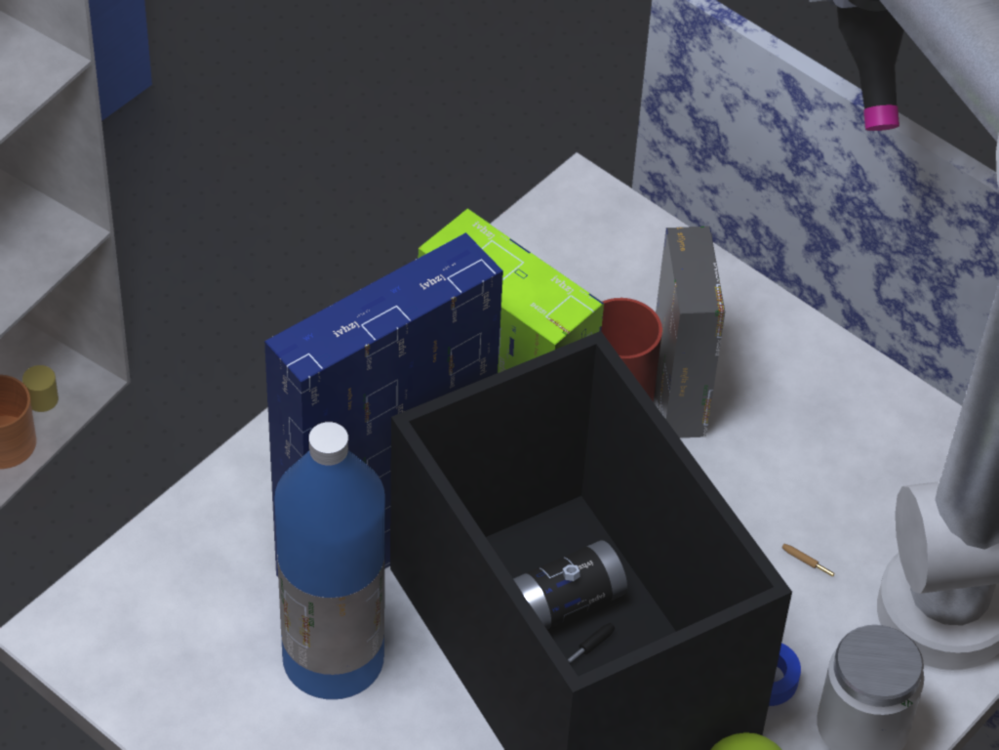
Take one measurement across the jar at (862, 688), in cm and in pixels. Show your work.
Actual size ≈ 7.7 cm
Opposite edges: (826, 680), (918, 701)
Apparent size = √((918 - 826)² + (701 - 680)²) = 94 px
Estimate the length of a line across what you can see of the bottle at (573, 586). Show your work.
Actual size ≈ 5.0 cm
Opposite edges: (561, 558), (585, 611)
Apparent size = √((585 - 561)² + (611 - 558)²) = 58 px
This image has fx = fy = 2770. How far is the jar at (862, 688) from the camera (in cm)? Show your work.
Distance from the camera = focal length · actual size / apparent size = 2770 · 7.7 / 94 = 226.9 cm
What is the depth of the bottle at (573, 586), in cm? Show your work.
Distance from the camera = focal length · actual size / apparent size = 2770 · 5.0 / 58 = 238.8 cm
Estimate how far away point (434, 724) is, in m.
2.351
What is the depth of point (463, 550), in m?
2.233
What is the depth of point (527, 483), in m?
2.440
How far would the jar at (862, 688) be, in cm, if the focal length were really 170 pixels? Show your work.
Distance from the camera = focal length · actual size / apparent size = 170 · 7.7 / 94 = 13.9 cm
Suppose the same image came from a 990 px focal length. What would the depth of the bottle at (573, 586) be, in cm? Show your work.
Distance from the camera = focal length · actual size / apparent size = 990 · 5.0 / 58 = 85.3 cm
